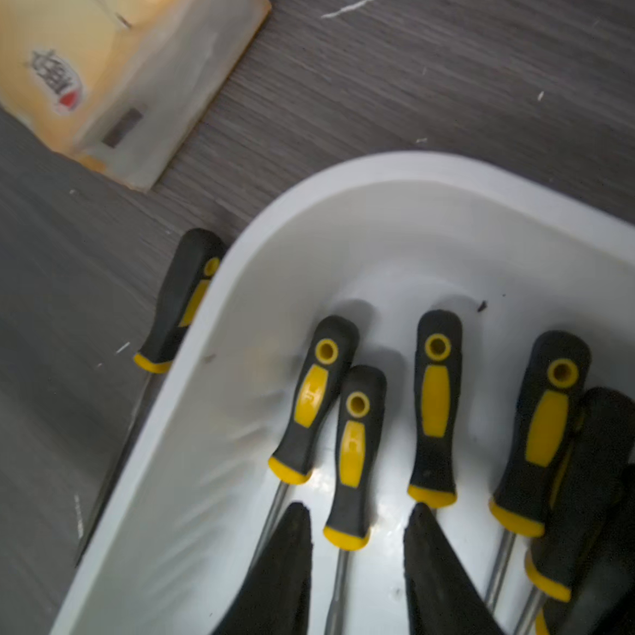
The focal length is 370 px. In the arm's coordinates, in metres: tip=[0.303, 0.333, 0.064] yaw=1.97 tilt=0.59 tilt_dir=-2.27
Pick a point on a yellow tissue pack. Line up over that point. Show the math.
Yellow tissue pack: pixel (105, 60)
Going straight down, the gripper lands at: (400, 463)
Error right in the picture ≈ -0.096 m
Error up in the picture ≈ 0.134 m
Picture right, in the arm's axes = (cos(yaw), sin(yaw)) = (cos(1.97), sin(1.97)) = (-0.389, 0.921)
Picture up, in the arm's axes = (-sin(yaw), cos(yaw)) = (-0.921, -0.389)
Move = error right × picture right + error up × picture up = -0.096 × (-0.389, 0.921) + 0.134 × (-0.921, -0.389) = (-0.086, -0.141) m
Target = tip + move = (0.303, 0.333) + (-0.086, -0.141) = (0.217, 0.192) m
Length of the move = √((-0.086)² + (-0.141)²) = 0.165 m
Lined up before moving (within 0.02 m)? 0.165 ≥ 0.02, so no
